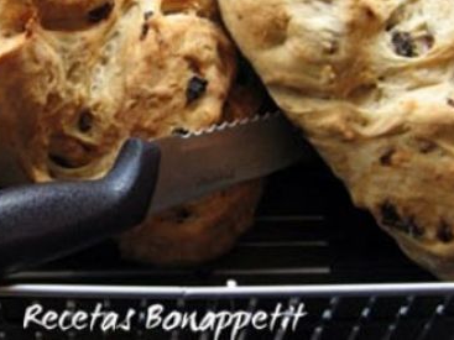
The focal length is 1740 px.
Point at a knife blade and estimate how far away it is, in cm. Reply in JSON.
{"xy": [224, 157], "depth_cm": 61.3}
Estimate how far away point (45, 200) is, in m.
0.575
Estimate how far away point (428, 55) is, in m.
0.609
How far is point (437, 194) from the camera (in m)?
0.607
